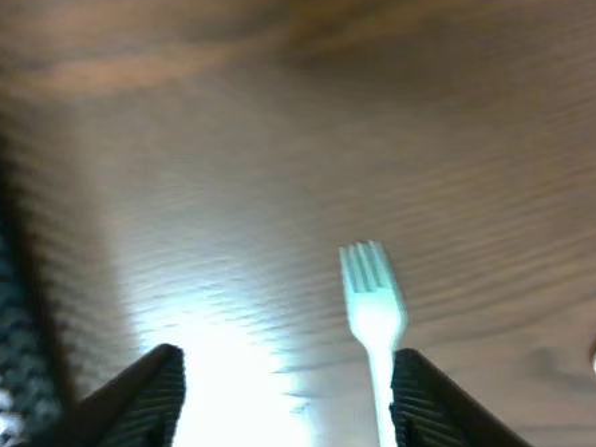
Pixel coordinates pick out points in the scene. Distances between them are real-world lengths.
Checking: how far is the spot at pixel (561, 329) from the spot at pixel (509, 269)? Answer: Around 4.7 centimetres.
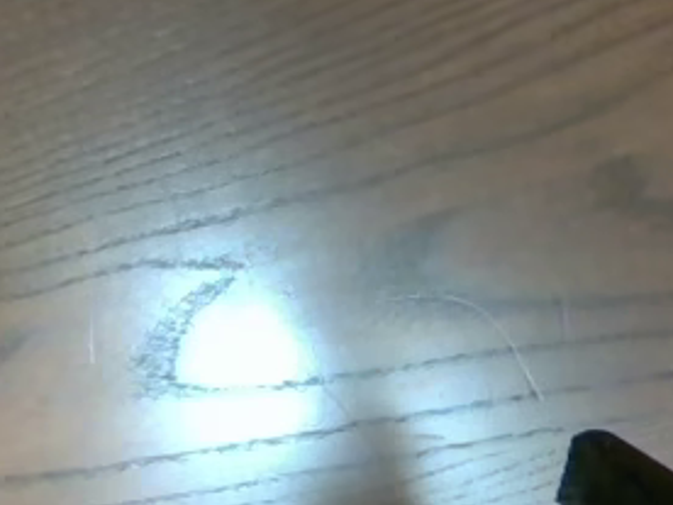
Checking: how far is the spot at pixel (267, 376) from the spot at pixel (45, 313)? Answer: Around 8.5 centimetres.
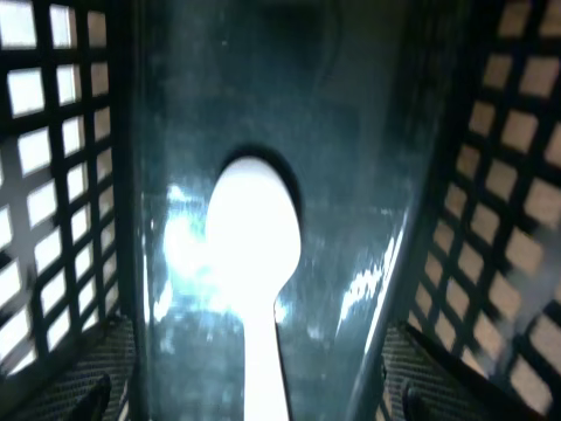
Checking: how far is the spot at pixel (196, 90) from the spot at pixel (558, 150)? Answer: Around 9.7 centimetres.
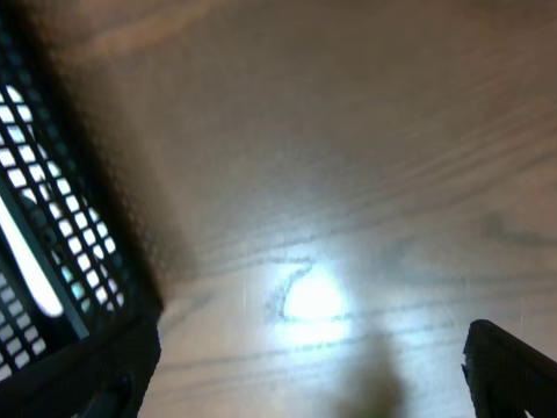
Checking: how far is the spot at pixel (515, 177) from the spot at pixel (76, 28)? Answer: Around 30.9 centimetres.
